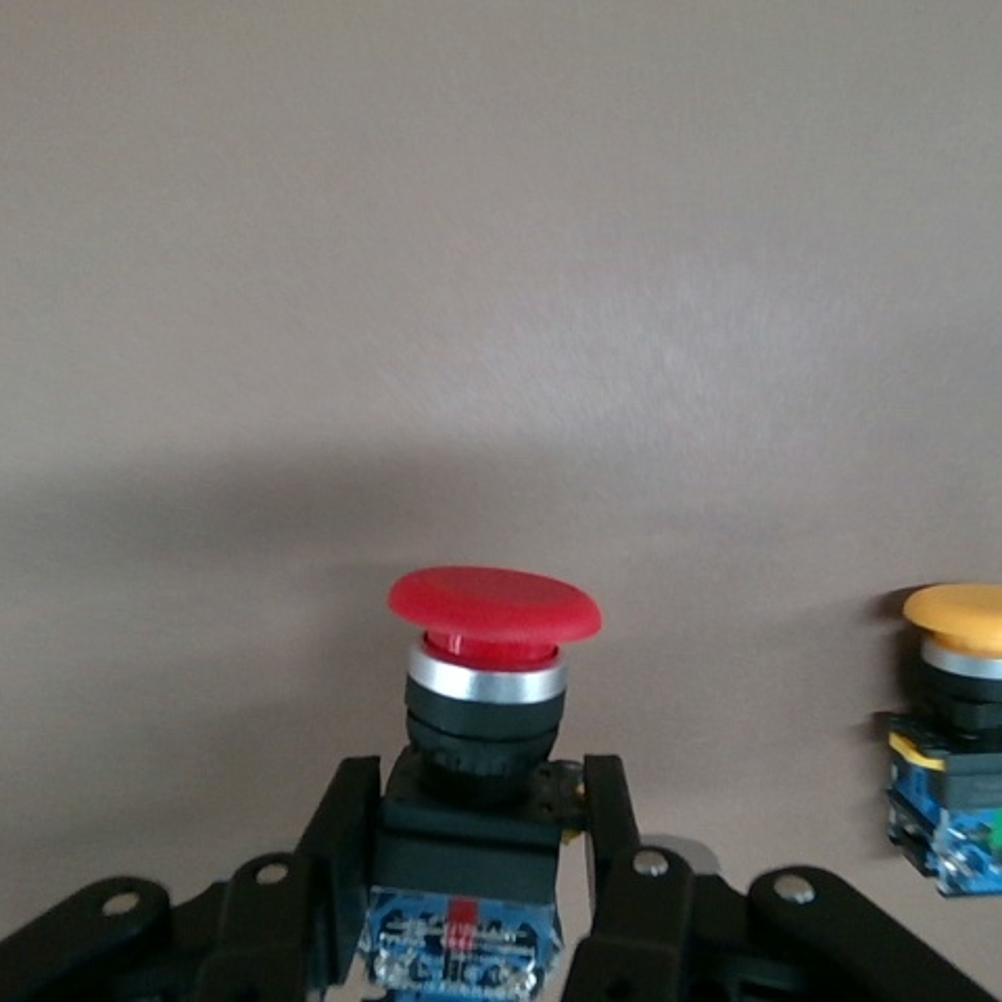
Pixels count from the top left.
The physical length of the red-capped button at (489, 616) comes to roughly 3.7 cm.
